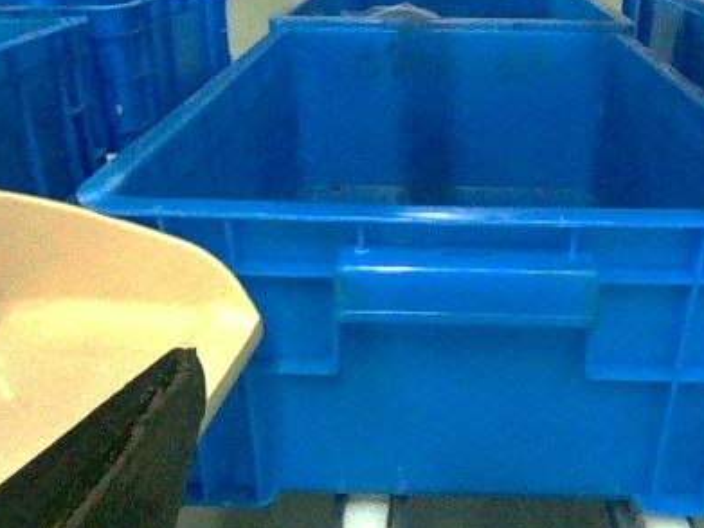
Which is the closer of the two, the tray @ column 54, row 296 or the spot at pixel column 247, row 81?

tray @ column 54, row 296

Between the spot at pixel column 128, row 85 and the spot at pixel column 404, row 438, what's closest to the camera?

spot at pixel column 404, row 438

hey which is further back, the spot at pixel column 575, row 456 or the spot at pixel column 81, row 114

spot at pixel column 81, row 114

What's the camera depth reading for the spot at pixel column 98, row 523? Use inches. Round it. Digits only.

3

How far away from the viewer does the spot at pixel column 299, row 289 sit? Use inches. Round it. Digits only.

12

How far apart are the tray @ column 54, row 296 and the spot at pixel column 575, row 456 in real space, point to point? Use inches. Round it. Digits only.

9

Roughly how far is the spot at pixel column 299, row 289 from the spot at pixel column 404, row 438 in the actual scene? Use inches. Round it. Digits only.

4

